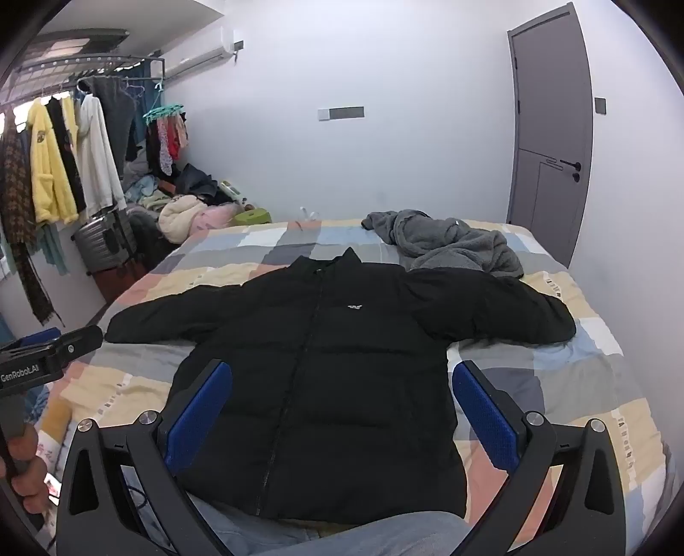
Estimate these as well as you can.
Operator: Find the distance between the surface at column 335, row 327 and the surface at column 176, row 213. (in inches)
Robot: 71.8 in
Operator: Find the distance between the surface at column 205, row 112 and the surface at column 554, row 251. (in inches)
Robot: 110.9 in
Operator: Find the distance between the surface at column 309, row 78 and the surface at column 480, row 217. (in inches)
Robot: 69.0 in
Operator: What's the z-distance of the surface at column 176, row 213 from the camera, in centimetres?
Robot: 170.9 cm
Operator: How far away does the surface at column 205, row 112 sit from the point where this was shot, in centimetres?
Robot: 164.4 cm
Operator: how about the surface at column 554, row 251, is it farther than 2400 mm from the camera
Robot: no
